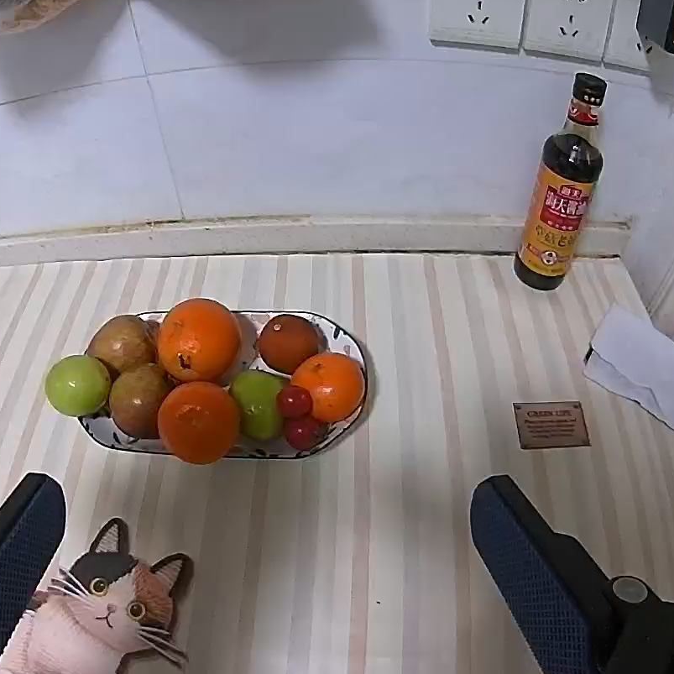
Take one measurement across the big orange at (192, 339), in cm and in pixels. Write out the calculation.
Real size ~ 7.3 cm
Endpoints: (158, 339), (241, 339)
Size in pixels = 241 - 158 = 83 px
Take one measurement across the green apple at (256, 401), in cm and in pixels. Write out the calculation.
Real size ~ 5.7 cm
Endpoints: (252, 438), (260, 370)
Size in pixels = sqrt((260 - 252)**2 + (438 - 370)**2) = 68 px
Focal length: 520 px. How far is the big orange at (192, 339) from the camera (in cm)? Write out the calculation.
Distance from the camera = focal length * real size / size in pixels = 520 * 7.3 / 83 = 45.7 cm
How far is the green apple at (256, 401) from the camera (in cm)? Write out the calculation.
Distance from the camera = focal length * real size / size in pixels = 520 * 5.7 / 68 = 43.6 cm
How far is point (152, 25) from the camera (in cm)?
40.7
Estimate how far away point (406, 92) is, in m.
0.45
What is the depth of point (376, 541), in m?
0.39
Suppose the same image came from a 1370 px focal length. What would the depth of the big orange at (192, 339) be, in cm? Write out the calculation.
Distance from the camera = focal length * real size / size in pixels = 1370 * 7.3 / 83 = 120.5 cm
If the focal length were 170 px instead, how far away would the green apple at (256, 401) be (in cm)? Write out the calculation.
Distance from the camera = focal length * real size / size in pixels = 170 * 5.7 / 68 = 14.2 cm
